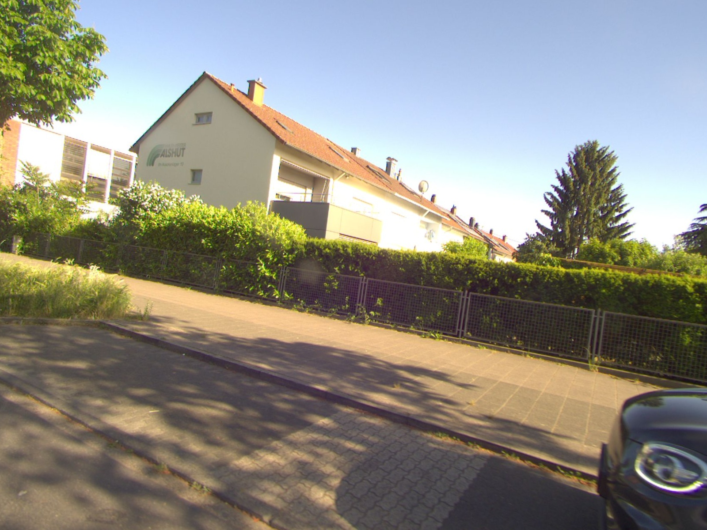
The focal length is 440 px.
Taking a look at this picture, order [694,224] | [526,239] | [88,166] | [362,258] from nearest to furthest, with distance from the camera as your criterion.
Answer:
[362,258]
[694,224]
[88,166]
[526,239]

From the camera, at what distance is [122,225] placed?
15528mm

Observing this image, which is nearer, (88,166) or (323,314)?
(323,314)

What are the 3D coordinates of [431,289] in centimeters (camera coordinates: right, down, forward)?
(175, 53, 966)

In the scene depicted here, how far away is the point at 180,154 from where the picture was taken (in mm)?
21889

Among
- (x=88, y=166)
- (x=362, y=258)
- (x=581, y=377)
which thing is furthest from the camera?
(x=88, y=166)

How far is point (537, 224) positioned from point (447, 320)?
143 feet

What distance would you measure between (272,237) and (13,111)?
600 cm

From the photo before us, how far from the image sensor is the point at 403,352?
24.8 feet

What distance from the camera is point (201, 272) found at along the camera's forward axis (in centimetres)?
1346

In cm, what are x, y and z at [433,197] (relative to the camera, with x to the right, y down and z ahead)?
(891, -718, 4831)

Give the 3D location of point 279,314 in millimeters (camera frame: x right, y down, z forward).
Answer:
(-1780, 1138, 10478)

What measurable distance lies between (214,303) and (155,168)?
1495cm

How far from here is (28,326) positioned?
6681 mm

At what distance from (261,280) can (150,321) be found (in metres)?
4.59

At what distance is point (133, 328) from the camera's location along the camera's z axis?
702cm

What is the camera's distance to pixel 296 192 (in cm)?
2143

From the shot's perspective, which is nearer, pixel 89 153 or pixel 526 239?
pixel 89 153

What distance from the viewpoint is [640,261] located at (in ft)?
72.1

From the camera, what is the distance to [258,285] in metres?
12.3

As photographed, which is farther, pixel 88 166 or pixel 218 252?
pixel 88 166

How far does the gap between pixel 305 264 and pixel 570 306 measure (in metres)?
6.43

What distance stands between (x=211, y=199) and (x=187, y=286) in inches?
306
